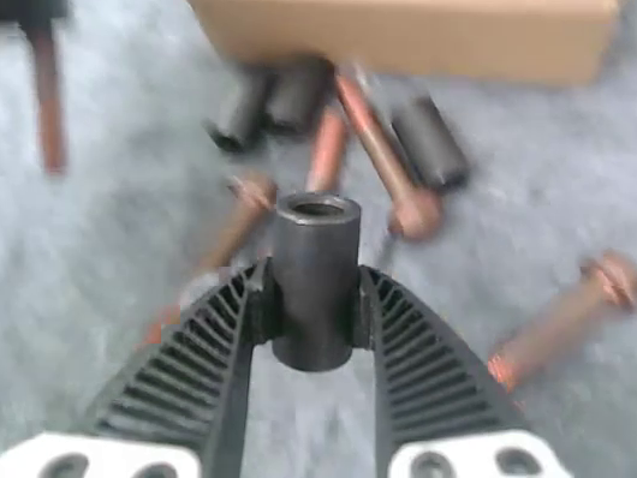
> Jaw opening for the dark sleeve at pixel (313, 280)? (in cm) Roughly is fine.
Something like 2 centimetres.
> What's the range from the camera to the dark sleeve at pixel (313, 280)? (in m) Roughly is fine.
0.11 metres from the camera.
